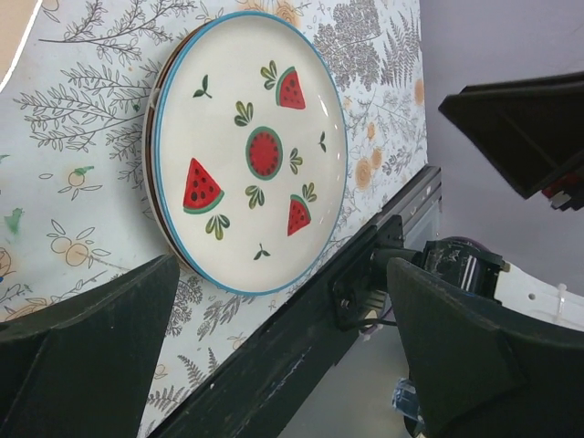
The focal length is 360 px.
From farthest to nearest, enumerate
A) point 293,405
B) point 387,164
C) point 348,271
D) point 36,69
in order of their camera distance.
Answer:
point 387,164, point 348,271, point 293,405, point 36,69

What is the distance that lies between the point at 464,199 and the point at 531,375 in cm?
67.1

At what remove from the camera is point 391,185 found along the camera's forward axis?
517 millimetres

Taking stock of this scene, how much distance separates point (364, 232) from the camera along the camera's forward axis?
1.541ft

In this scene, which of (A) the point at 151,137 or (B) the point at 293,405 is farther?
(B) the point at 293,405

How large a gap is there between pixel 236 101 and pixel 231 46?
3.6 centimetres

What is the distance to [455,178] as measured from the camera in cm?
65.5

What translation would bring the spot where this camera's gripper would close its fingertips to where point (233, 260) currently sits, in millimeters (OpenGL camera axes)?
(-37, -10, -115)

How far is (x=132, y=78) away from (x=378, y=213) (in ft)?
1.214

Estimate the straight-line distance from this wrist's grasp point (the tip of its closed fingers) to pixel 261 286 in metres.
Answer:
0.135

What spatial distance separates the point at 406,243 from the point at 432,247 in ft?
0.563

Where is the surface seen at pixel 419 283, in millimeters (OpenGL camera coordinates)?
(44, -20, -116)

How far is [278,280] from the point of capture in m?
0.294

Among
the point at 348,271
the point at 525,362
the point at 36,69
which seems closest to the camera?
the point at 525,362

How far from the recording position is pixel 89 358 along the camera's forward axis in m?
0.083

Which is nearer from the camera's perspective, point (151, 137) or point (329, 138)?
point (151, 137)

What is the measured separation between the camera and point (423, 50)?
0.575 meters

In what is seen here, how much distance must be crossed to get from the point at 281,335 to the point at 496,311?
28.6 cm

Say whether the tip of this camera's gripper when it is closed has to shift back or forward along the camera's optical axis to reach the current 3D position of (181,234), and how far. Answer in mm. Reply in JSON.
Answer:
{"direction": "forward", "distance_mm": 75}

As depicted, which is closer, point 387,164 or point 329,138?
point 329,138

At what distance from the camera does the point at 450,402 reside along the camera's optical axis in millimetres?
94

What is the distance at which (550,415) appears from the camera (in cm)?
6.2

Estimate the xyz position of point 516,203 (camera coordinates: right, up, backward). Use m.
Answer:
(0.400, 0.033, -0.610)

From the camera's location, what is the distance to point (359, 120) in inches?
16.69

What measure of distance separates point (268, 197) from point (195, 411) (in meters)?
0.177

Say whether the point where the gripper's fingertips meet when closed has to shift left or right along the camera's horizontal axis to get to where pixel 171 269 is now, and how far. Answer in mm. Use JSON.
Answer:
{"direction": "left", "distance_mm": 44}

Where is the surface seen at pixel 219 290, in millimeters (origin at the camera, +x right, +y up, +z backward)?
(-52, -54, -283)
